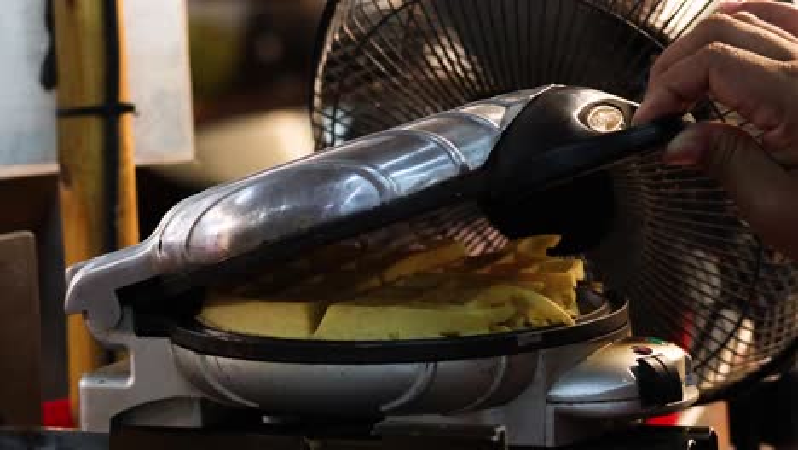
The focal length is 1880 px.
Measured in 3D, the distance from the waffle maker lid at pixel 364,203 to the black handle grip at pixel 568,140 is 98 millimeters.
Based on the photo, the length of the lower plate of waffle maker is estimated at 214 millimeters.
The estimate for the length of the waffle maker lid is 299 millimeters.
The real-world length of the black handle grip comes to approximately 88 millimeters.
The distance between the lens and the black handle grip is 861 millimeters.
